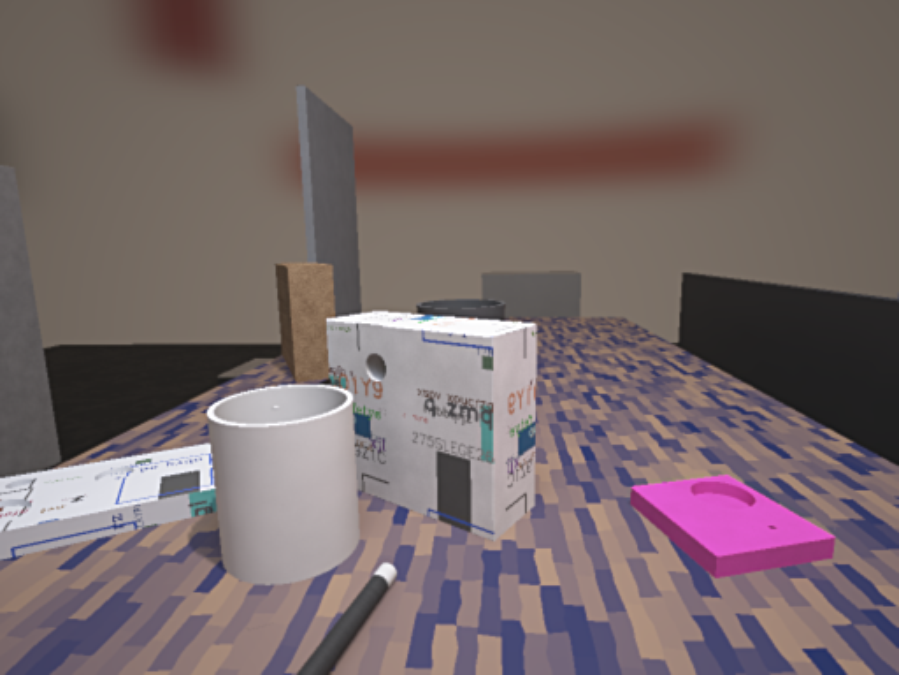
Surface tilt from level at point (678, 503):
0°
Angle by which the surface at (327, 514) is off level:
90°
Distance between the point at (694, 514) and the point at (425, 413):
17.7 centimetres
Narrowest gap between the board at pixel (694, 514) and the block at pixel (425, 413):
6.6 centimetres
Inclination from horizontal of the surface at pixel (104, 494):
0°
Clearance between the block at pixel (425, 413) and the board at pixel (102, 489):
6.9 centimetres
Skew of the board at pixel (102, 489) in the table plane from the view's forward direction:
64°
